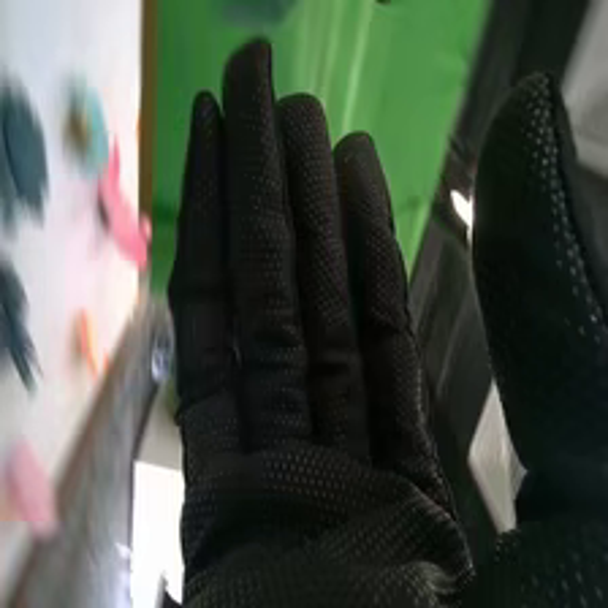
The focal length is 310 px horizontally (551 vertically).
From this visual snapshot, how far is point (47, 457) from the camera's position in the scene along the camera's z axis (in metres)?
0.264

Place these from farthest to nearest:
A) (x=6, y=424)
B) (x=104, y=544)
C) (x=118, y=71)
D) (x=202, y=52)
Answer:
(x=104, y=544)
(x=202, y=52)
(x=118, y=71)
(x=6, y=424)

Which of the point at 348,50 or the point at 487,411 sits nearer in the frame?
the point at 348,50

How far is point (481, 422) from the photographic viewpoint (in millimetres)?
2656

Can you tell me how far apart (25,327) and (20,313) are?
0.037 feet

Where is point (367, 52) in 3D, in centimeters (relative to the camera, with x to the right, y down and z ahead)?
(27.6, -63.8, 139.2)

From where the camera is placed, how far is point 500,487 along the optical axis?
95.59 inches

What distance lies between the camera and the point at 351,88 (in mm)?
1414

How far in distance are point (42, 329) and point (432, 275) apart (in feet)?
12.775

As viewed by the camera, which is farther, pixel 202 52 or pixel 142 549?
pixel 142 549

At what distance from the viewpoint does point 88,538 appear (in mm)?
2115

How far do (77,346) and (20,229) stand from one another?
0.344 feet

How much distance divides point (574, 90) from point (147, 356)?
3630mm

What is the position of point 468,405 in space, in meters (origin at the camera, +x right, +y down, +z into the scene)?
(1.565, 0.570, 2.965)

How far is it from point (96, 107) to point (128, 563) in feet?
11.547

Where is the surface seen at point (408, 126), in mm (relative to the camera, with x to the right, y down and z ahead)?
(503, -490, 1517)

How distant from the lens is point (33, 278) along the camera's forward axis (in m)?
0.222

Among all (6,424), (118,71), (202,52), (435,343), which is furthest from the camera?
(435,343)

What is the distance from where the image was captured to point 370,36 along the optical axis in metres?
1.375

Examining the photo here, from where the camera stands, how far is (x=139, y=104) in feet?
1.242

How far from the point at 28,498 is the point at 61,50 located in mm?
192

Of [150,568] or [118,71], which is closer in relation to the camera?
[118,71]

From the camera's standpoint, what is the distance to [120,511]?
2643 millimetres
